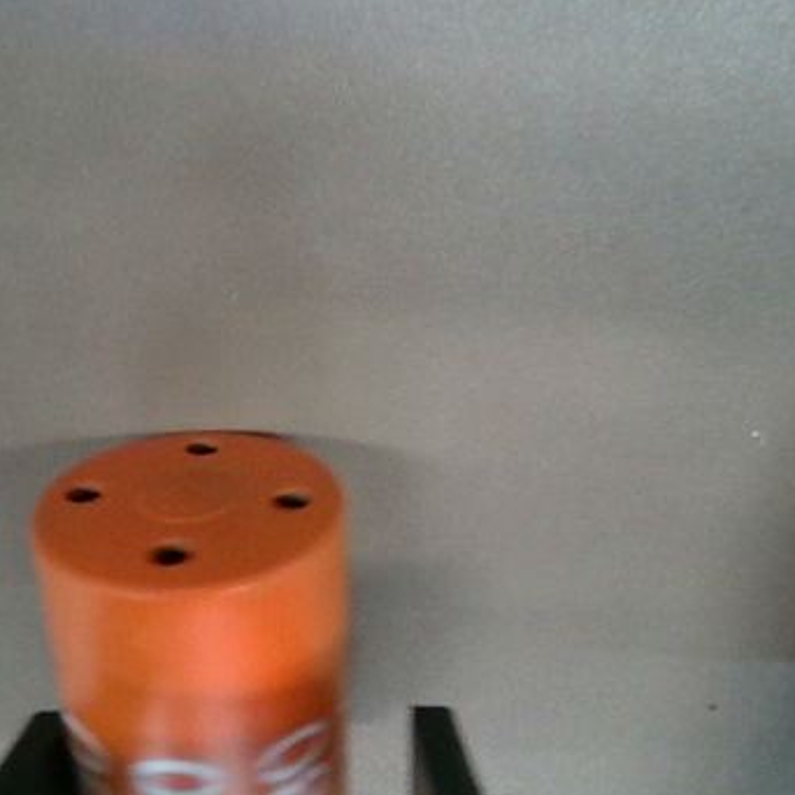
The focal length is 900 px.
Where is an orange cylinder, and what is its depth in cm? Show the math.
Pixel: (189, 552)
Opposite edges: (63, 704), (342, 692)
Size in the image = √((342 − 63)² + (704 − 692)²) = 279 px
Real size ≈ 4.0 cm
Distance = focal length × real size ÷ size in the image = 900 × 4.0 ÷ 279 = 12.9 cm
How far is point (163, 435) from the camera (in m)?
0.150
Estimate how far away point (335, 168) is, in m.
0.132
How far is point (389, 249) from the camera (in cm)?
13.8
